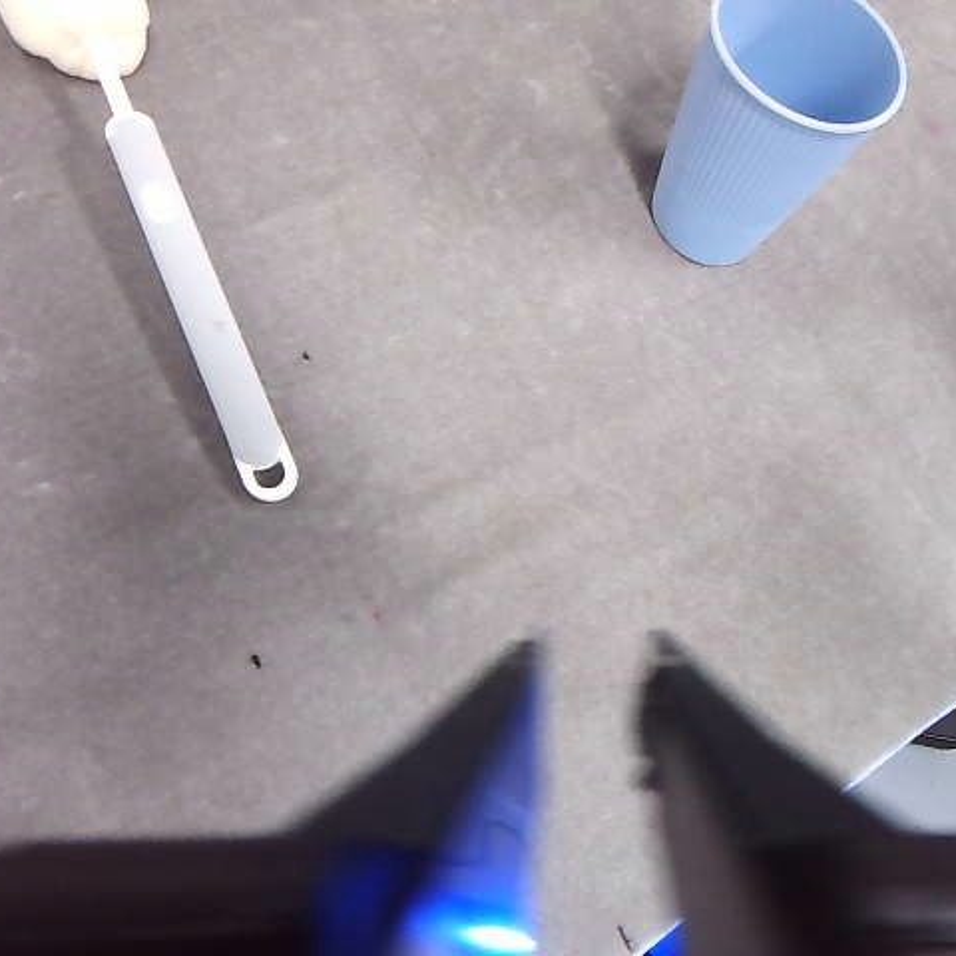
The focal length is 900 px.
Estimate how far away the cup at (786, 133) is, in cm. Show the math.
Real size ~ 7.1 cm
Edges: (682, 100), (851, 154)
Size in the image = sqrt((851 - 682)**2 + (154 - 100)**2) = 177 px
Distance = focal length * real size / size in the image = 900 * 7.1 / 177 = 36.1 cm
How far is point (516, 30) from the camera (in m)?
0.46
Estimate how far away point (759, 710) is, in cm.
35.6
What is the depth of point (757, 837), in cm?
7.8
